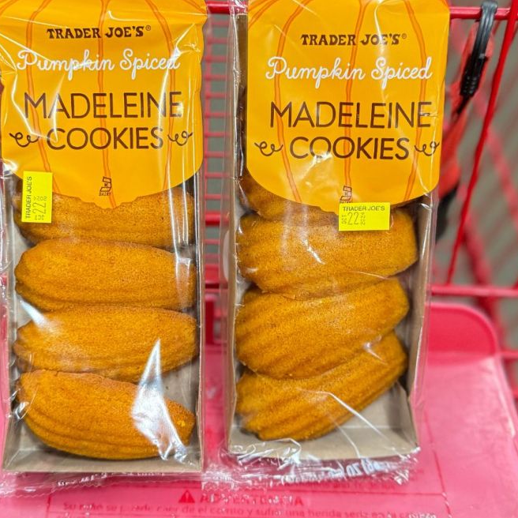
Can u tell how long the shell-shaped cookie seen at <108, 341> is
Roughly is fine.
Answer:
approximately 8cm
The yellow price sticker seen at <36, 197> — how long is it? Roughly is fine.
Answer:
approximately 2cm
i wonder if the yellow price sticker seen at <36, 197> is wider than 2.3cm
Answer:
no
